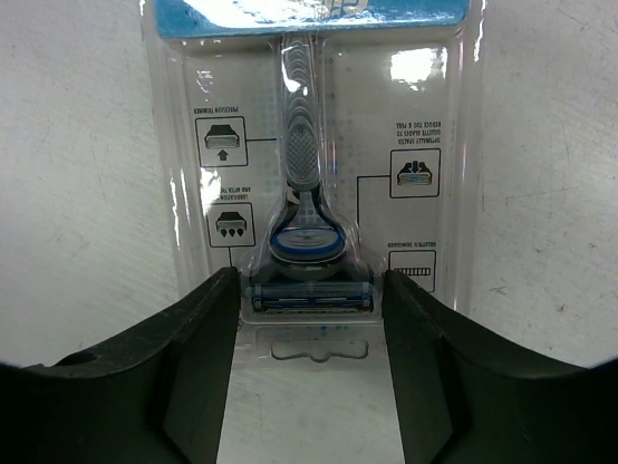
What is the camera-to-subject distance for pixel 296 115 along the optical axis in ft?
0.410

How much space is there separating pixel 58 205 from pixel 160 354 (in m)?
0.102

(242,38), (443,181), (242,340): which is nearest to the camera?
(242,38)

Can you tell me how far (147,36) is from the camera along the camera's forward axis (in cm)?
13.2

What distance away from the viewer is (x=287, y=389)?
0.565 ft

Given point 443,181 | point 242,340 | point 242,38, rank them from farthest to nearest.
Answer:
point 242,340 → point 443,181 → point 242,38

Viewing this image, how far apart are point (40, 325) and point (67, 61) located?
98mm

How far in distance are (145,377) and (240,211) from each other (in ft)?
0.278

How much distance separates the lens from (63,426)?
52 millimetres

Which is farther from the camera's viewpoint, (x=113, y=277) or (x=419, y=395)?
(x=113, y=277)

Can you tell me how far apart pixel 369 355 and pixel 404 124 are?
0.085 meters

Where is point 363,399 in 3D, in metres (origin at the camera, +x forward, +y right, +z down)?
(0.172, 0.021, 0.065)

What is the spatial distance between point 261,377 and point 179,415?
8.8cm

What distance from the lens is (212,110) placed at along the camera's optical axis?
5.45 inches

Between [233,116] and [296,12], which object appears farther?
[233,116]

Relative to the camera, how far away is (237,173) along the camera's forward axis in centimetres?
14.4

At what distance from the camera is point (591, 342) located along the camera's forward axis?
0.159 m

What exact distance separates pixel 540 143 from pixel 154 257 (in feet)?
0.442

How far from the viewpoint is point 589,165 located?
0.138 meters

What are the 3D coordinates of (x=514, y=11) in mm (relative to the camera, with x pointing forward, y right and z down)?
(125, 60, -65)

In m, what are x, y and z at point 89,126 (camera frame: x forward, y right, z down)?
(0.142, -0.072, -0.034)

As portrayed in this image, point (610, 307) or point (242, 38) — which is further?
point (610, 307)

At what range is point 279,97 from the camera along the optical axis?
0.419 ft
